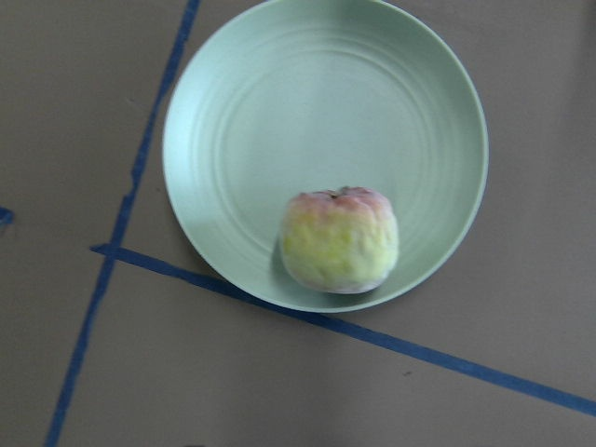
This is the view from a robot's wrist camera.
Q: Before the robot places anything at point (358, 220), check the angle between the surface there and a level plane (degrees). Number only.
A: 7
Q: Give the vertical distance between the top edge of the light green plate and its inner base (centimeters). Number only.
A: 2.4
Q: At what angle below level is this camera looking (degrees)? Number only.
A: 84
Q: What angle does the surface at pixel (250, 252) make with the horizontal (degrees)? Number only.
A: 28
